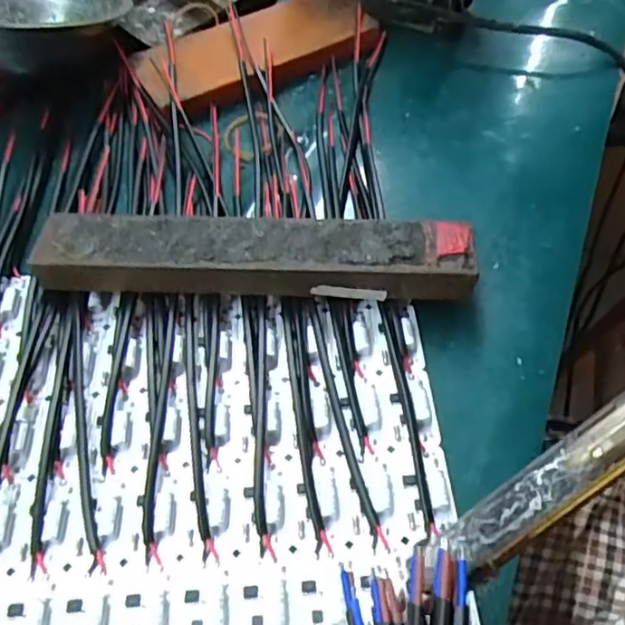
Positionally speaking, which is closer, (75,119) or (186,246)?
(186,246)

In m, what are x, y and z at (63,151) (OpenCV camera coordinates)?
(-0.142, -0.092, 0.365)

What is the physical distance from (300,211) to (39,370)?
146 millimetres

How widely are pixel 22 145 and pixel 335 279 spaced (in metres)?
0.208

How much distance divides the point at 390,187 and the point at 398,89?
8.7cm

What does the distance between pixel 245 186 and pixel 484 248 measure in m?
0.129

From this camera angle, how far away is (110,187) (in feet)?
1.134

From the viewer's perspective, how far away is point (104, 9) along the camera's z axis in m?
0.417

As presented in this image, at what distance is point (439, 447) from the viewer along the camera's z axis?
247mm

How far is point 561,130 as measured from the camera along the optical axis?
35.7cm

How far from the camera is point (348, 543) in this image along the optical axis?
0.226 metres

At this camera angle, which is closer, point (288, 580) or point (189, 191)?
point (288, 580)

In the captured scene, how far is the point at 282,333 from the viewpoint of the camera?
281mm

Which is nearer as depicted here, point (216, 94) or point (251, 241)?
point (251, 241)

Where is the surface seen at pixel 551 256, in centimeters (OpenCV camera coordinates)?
(11.2, -2.6, 30.1)

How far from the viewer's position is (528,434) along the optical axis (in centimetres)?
25.0

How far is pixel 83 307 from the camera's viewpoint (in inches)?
11.40

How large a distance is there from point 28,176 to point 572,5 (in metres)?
0.365

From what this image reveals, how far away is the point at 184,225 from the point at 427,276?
11.0 centimetres

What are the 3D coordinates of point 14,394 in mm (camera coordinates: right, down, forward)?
(-124, 34, 267)

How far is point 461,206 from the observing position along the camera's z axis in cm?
32.7

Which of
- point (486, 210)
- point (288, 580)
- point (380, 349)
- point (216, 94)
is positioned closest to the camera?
point (288, 580)

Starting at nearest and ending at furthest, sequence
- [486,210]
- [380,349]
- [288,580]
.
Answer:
[288,580] → [380,349] → [486,210]
